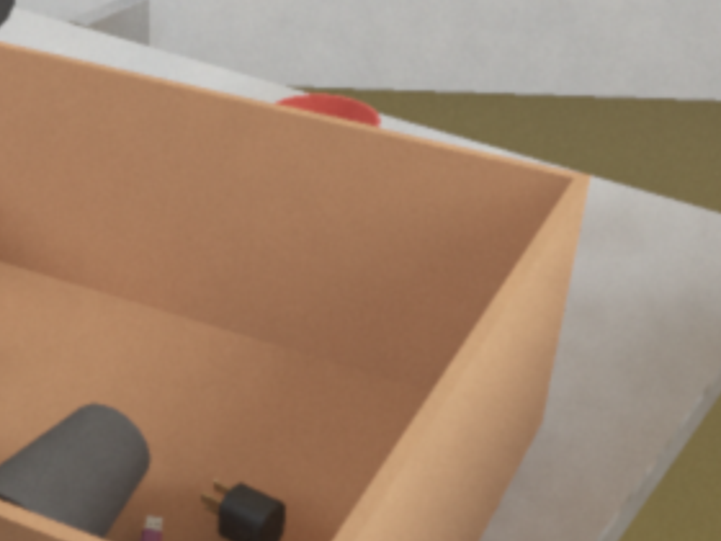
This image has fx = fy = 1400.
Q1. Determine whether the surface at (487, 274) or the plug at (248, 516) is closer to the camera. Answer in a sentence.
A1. The plug at (248, 516) is the nearer one.

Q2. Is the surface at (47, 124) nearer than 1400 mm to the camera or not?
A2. yes

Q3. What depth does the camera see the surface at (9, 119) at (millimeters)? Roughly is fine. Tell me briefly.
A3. 928 mm.

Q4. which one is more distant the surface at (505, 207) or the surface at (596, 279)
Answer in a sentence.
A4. It's the surface at (596, 279).

